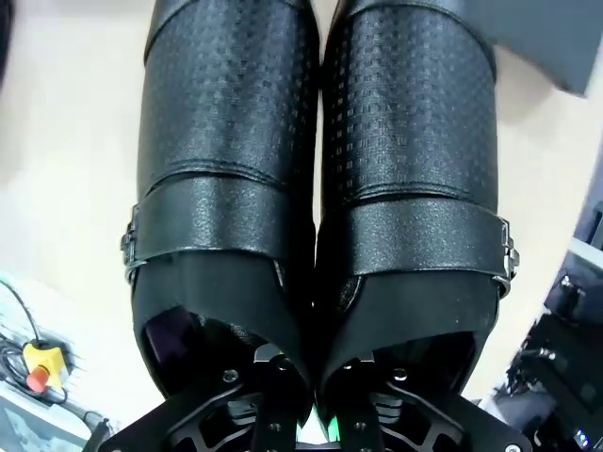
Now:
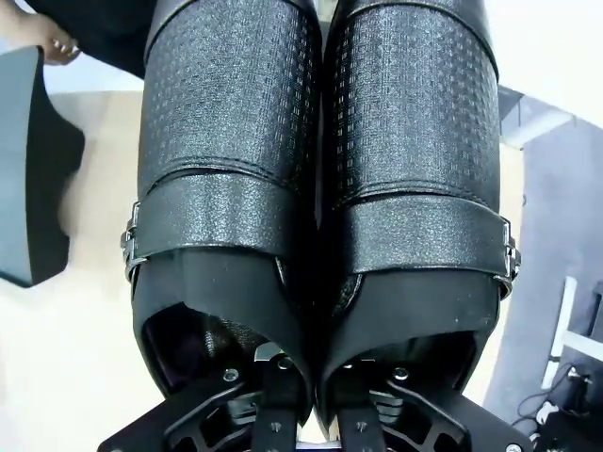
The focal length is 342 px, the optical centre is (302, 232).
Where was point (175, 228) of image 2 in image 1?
moved
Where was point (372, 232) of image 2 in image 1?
moved
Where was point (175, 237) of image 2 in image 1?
moved
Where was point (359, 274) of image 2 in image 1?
moved
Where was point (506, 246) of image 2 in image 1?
on the gripper
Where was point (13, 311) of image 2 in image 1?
[75, 35]
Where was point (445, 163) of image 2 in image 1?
moved
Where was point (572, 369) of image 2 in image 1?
[566, 277]
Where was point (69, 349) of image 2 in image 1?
hidden
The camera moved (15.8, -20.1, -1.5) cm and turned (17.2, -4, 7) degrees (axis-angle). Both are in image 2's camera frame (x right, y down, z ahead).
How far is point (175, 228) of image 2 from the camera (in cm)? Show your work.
Same point in image 1: it moved, so can't triangulate
Depth ≈ 9.6 cm
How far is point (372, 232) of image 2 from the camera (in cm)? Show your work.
Same point in image 1: it moved, so can't triangulate
Depth ≈ 9.6 cm
